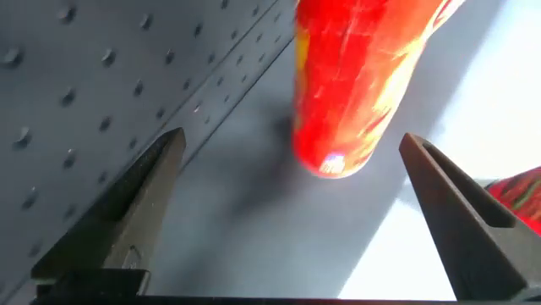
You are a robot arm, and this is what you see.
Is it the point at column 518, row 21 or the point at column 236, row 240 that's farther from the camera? the point at column 518, row 21
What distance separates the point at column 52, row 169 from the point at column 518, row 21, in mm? 396 mm
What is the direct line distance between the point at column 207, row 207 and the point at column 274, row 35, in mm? 148 mm
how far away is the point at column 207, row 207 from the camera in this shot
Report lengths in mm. 210 mm
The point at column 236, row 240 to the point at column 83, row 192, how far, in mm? 101 mm
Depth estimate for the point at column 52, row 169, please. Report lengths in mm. 121 mm
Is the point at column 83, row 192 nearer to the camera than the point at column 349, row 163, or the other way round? the point at column 83, row 192
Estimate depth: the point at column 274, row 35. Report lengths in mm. 229 mm
